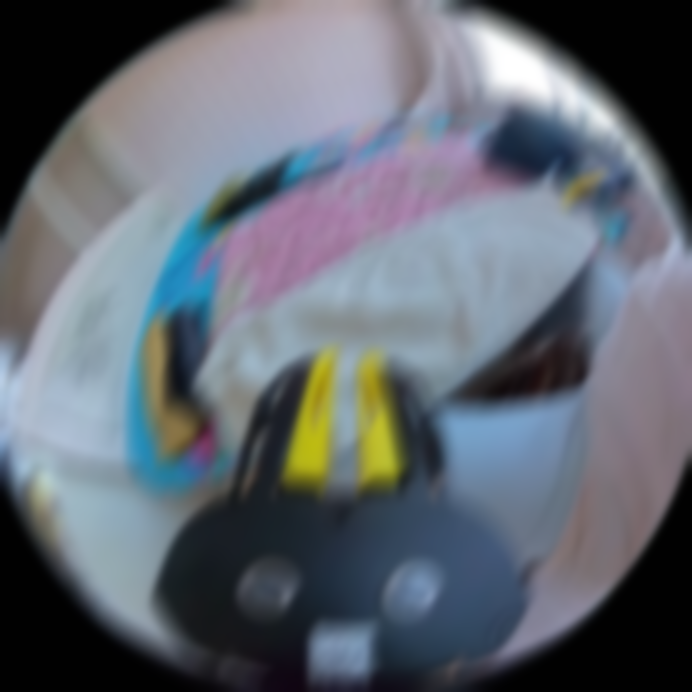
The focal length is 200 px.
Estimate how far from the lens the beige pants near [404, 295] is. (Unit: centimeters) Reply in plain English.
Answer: Close to 36.8cm.
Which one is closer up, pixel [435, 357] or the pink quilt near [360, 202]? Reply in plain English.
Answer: Going with pixel [435, 357].
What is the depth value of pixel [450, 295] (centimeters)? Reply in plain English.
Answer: Somewhere near 35.3cm.
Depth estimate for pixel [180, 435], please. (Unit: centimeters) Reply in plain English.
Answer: 38.3cm from the camera.
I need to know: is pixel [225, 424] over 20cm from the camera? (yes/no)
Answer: Yes
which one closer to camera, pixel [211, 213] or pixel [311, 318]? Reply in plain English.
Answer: Pixel [311, 318] is closest.
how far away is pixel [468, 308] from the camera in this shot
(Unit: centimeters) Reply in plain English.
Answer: Somewhere near 34.3cm.
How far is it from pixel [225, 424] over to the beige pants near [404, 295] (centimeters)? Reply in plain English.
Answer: Just about 44.3cm.
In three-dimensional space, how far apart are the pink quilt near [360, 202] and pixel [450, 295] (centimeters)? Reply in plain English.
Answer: Somewhere around 52.8cm.
